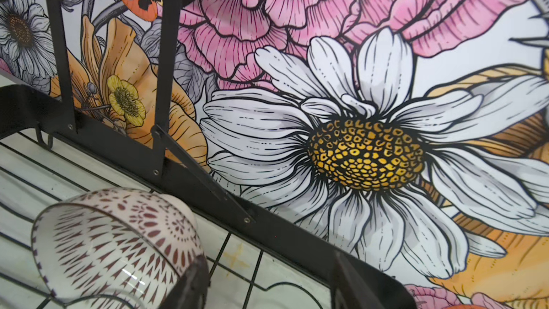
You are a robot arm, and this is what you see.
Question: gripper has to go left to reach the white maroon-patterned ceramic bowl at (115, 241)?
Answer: yep

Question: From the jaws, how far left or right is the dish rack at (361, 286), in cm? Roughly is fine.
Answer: right: 3

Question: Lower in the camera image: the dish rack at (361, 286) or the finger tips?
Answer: the dish rack at (361, 286)

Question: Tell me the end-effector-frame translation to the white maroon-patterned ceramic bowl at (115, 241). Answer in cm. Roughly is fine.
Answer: left: 12, down: 7, forward: 7

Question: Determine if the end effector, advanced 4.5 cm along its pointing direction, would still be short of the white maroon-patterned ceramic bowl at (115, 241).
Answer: yep

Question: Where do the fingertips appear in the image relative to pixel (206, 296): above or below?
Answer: above

